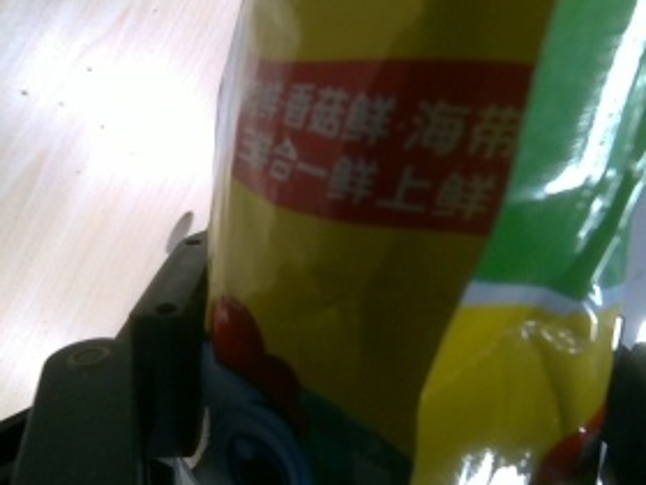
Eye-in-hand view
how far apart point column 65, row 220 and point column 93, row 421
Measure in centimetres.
About 27.5 cm, straight-line.
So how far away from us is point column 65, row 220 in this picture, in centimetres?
That's 29.8 cm.
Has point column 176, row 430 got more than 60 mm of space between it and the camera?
yes
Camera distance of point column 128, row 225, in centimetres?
Its depth is about 38.1 cm.
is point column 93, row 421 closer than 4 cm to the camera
no
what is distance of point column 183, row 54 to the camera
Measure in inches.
Maybe 13.3 in.
